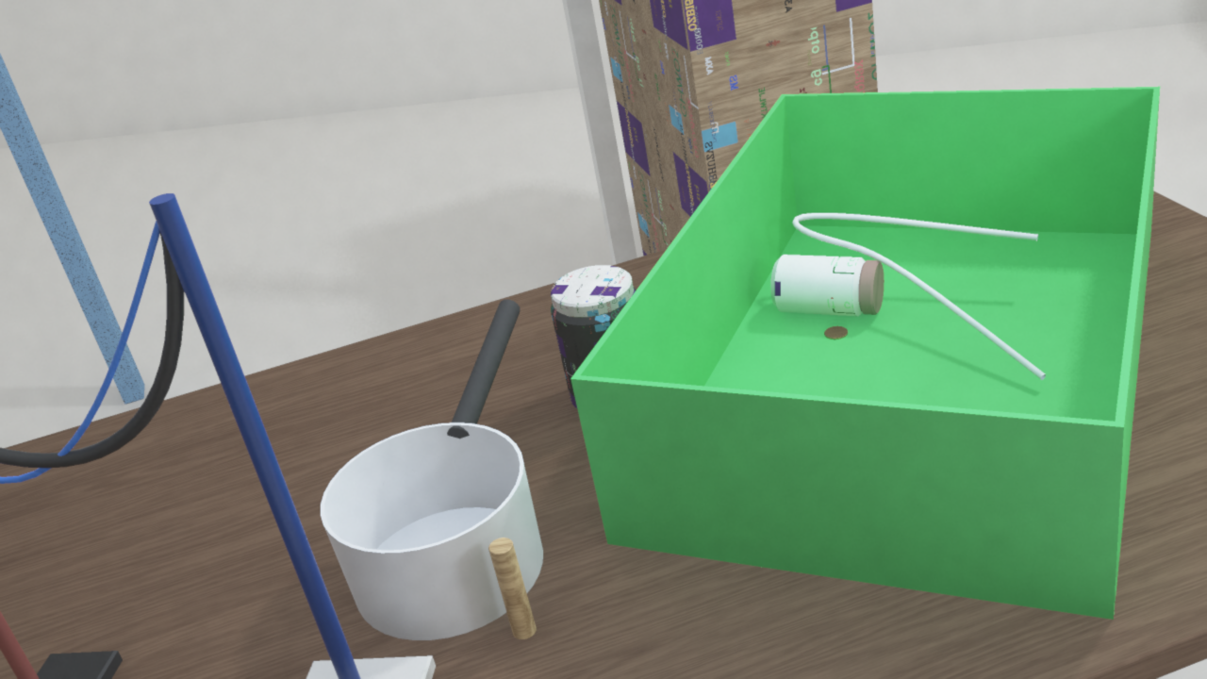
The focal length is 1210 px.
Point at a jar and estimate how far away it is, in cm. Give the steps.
Location: (827, 285)
Edges: (770, 283), (883, 287)
Apparent size = √((883 - 770)² + (287 - 283)²) = 113 px
True size ≈ 11.6 cm
Depth = focal length × true size / apparent size = 1210 × 11.6 / 113 = 124.2 cm
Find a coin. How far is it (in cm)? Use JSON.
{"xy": [835, 332], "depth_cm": 125.2}
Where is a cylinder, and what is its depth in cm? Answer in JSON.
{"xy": [512, 587], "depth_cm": 92.6}
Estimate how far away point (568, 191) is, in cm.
353.5
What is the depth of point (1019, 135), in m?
1.314
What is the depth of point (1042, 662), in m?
0.845
